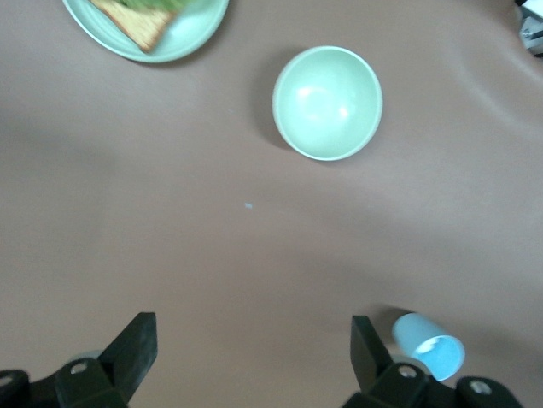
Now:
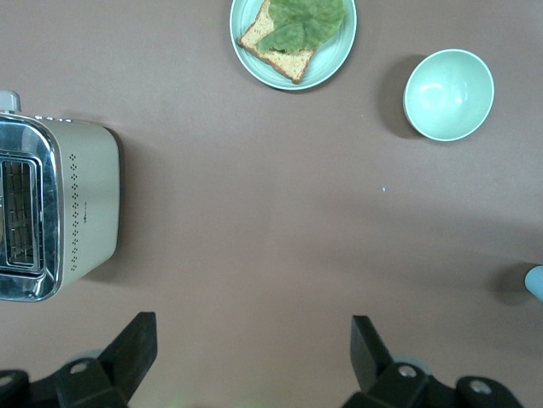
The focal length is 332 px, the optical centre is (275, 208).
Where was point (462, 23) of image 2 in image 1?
[361, 22]
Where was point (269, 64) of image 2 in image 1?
[109, 18]
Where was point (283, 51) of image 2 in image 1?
[125, 4]
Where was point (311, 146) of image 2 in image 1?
[161, 139]
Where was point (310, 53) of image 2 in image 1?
[166, 15]
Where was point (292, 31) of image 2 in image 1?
out of view
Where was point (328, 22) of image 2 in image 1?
out of view
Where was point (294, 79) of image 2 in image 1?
[141, 47]
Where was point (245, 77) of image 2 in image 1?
[77, 30]
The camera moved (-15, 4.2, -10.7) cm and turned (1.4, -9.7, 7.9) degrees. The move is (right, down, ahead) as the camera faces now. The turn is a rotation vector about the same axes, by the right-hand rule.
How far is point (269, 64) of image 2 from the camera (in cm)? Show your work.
Same point in image 1: (109, 18)
Lens distortion: small
With the camera's turn undone = (109, 18) rotated by (-1.4, 9.7, -7.9) degrees = (154, 60)
Shift in x = 154 - 269 = -115 px
Pixels from centre = 154 - 275 = -121 px
Depth = (focal length × move right - pixels from centre × move ahead) / shift = (332 × (-15) - (-121) × (-10.7)) / (-115) = (-4980 - 1294.7) / (-115) = -6274.7 / (-115) = 54.6 cm
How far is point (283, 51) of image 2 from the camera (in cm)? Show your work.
Same point in image 1: (125, 4)
Lens distortion: small
With the camera's turn undone = (125, 4) rotated by (-1.4, 9.7, -7.9) degrees = (166, 45)
Shift in x = 166 - 283 = -117 px
Pixels from centre = 166 - 275 = -109 px
Depth = (focal length × move right - pixels from centre × move ahead) / shift = (332 × (-15) - (-109) × (-10.7)) / (-117) = (-4980 - 1166.3) / (-117) = -6146.3 / (-117) = 52.5 cm
